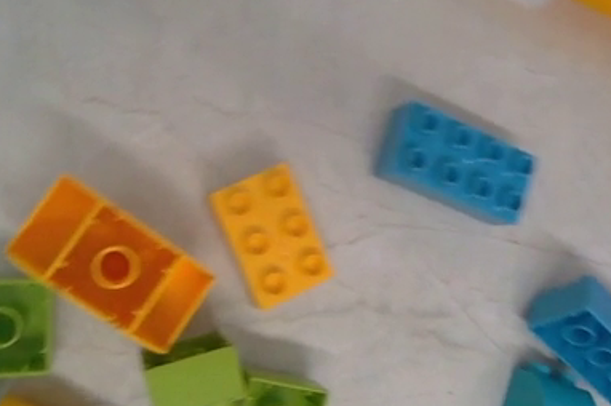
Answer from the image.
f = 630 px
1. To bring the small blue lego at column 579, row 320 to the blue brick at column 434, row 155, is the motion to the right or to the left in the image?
Left.
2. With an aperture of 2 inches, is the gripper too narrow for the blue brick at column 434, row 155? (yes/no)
No.
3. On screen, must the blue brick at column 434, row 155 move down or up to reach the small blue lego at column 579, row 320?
Down.
